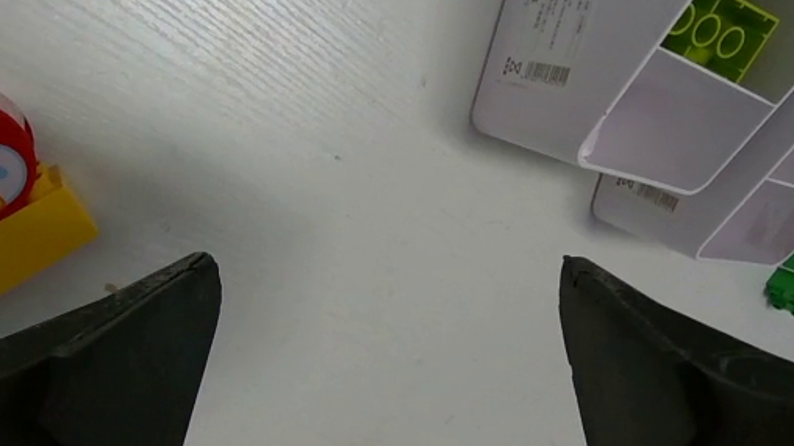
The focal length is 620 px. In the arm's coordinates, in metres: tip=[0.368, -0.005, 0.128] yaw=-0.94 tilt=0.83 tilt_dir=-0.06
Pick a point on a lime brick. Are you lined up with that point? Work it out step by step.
Lime brick: pixel (719, 30)
Where the gripper would land, going straight down: (230, 175)
Gap right in the image ≈ 0.171 m
Gap up in the image ≈ 0.055 m
Image right, in the arm's axes = (cos(yaw), sin(yaw)) = (cos(-0.94), sin(-0.94)) = (0.590, -0.808)
Image up, in the arm's axes = (-sin(yaw), cos(yaw)) = (0.808, 0.590)
Move = gap right × image right + gap up × image up = 0.171 × (0.590, -0.808) + 0.055 × (0.808, 0.590) = (0.145, -0.106) m
Target = tip + move = (0.368, -0.005) + (0.145, -0.106) = (0.513, -0.111) m
Length of the move = √(0.145² + (-0.106)²) = 0.180 m
Lined up (within 0.02 m)? 0.180 ≥ 0.02, so no
